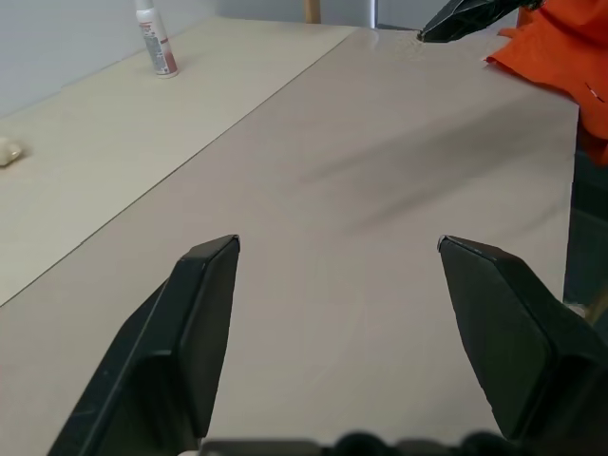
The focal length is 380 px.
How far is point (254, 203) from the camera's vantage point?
343 mm

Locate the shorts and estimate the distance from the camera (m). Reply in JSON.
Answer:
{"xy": [557, 47], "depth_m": 0.515}

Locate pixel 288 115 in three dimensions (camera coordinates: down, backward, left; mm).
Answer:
(-146, -484, 16)

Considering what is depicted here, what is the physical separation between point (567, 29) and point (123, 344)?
67.9 cm

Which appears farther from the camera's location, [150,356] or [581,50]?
[581,50]

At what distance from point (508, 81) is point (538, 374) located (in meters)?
0.557

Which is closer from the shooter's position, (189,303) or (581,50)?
(189,303)

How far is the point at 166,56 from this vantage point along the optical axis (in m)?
0.616

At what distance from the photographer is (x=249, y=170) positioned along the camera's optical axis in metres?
0.388

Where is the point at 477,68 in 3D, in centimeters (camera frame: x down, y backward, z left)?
(-23.6, -54.5, -26.0)

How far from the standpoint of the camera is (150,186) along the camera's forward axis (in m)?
0.382

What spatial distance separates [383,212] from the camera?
0.316 meters

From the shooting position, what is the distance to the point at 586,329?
62 mm

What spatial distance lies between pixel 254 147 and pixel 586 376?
0.397 meters

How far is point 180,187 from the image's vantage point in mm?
376

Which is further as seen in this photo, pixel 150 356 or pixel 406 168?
pixel 406 168

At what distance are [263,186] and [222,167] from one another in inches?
2.48

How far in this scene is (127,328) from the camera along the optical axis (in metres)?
0.065
